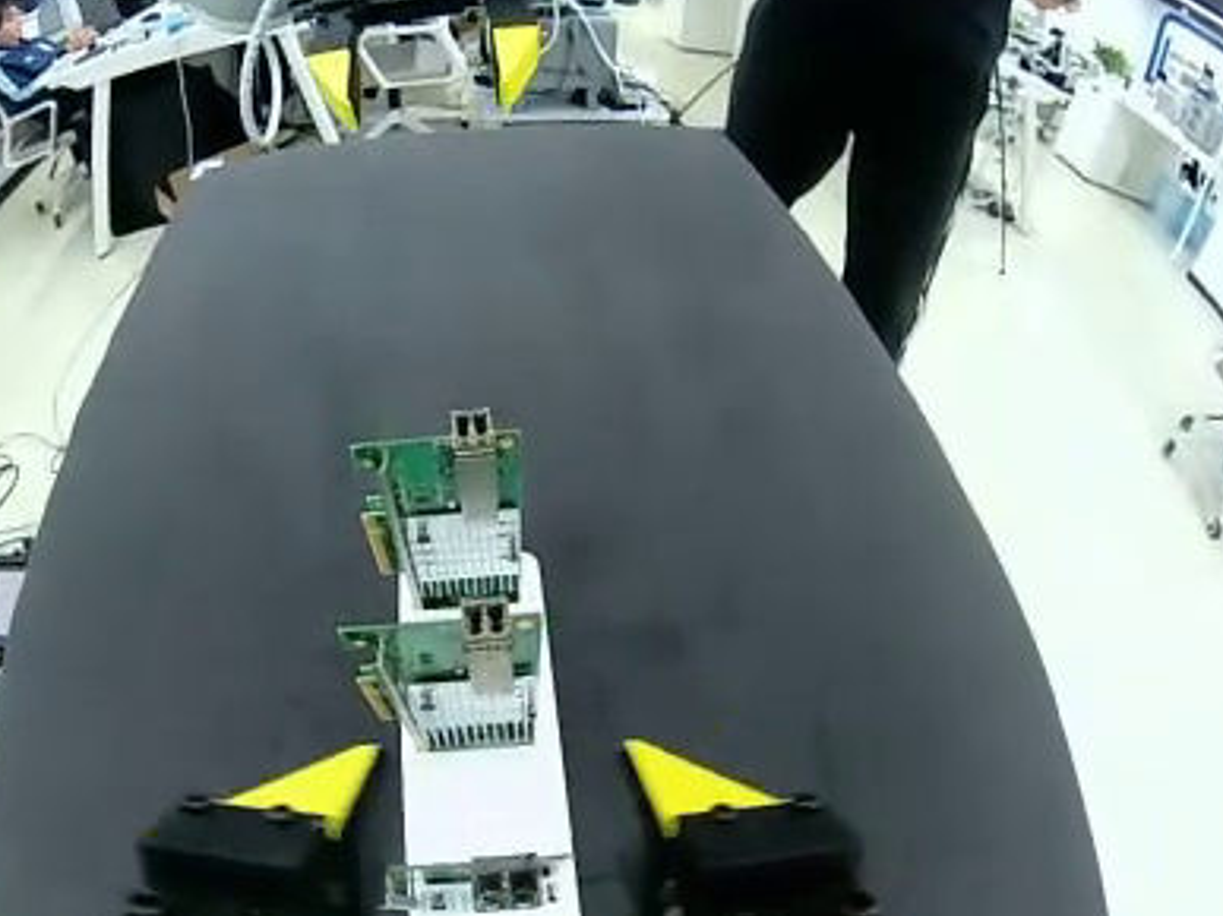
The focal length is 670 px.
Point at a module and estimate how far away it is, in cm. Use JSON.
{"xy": [440, 519], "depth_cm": 28.5}
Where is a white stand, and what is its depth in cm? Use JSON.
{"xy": [475, 803], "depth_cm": 30.6}
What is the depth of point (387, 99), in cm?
220.2
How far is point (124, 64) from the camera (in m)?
1.496
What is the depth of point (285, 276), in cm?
55.8
